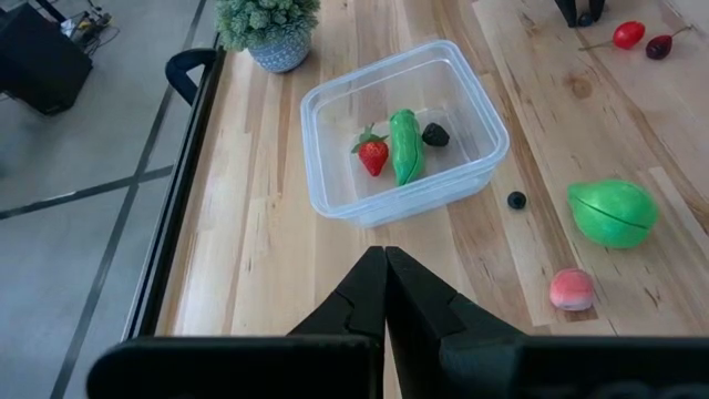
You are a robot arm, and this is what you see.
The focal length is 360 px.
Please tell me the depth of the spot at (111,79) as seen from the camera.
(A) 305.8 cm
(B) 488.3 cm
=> (A) 305.8 cm
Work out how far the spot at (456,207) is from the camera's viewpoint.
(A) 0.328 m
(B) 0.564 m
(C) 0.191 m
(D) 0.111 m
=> (A) 0.328 m
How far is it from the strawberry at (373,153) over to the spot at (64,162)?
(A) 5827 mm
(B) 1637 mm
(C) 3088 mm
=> (C) 3088 mm
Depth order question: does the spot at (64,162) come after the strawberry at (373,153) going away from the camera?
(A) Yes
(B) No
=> (A) Yes
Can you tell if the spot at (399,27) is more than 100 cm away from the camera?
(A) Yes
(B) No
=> (B) No
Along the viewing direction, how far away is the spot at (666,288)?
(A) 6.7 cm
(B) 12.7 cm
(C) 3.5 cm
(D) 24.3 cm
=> (D) 24.3 cm
